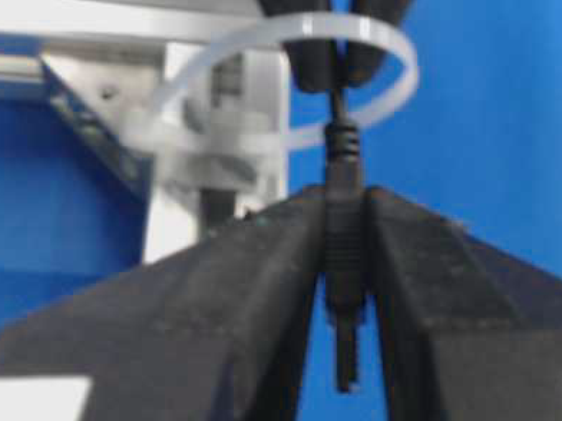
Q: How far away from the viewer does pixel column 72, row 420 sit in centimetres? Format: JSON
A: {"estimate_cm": 6.8}
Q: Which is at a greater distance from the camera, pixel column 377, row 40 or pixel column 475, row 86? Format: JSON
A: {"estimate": "pixel column 475, row 86"}
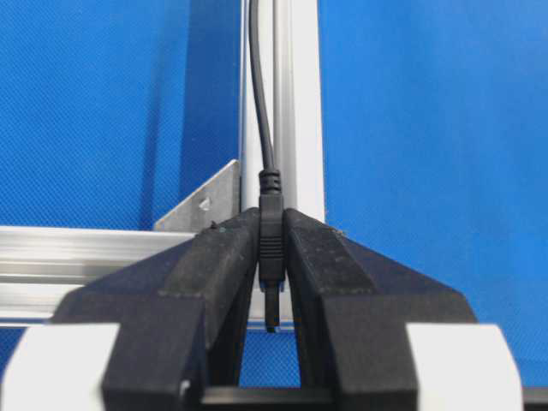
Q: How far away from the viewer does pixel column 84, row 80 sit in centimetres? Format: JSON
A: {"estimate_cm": 23.1}
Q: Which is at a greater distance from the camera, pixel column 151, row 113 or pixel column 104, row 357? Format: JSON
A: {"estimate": "pixel column 151, row 113"}
